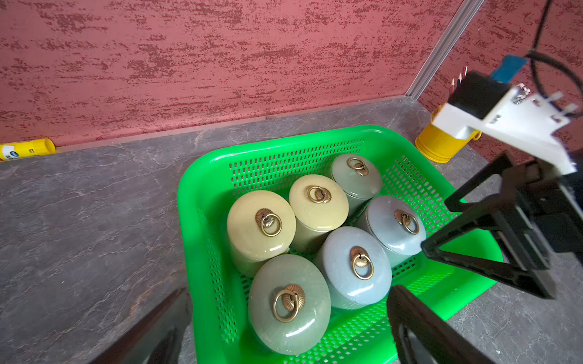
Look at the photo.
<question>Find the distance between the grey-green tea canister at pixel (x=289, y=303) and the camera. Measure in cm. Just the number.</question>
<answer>18.6</answer>
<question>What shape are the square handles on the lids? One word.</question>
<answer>Round</answer>
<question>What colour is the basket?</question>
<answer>Bright green</answer>
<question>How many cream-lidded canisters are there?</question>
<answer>There are two cream-lidded canisters.</answer>
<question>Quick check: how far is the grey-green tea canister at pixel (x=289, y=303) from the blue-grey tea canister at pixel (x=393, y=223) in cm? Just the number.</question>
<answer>16.6</answer>
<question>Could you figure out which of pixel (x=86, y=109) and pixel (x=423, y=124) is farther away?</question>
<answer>pixel (x=423, y=124)</answer>
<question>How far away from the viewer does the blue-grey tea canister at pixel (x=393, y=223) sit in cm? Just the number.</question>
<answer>26.6</answer>
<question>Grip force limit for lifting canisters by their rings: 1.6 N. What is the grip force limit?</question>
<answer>The grip force limit is 1.6 N.</answer>
